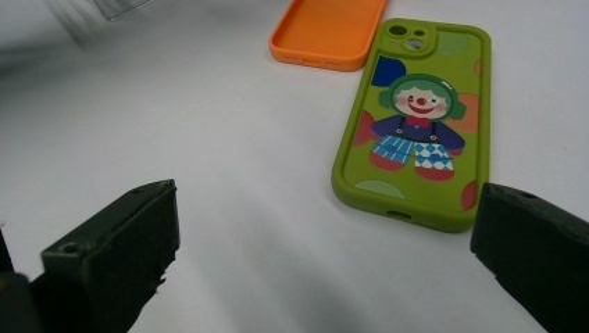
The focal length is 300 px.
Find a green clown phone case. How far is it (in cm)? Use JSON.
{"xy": [410, 172], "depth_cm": 15.5}
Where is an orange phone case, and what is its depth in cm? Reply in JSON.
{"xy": [324, 31], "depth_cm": 23.9}
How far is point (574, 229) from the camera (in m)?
0.062
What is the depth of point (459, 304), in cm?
12.9
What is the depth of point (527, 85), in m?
0.189
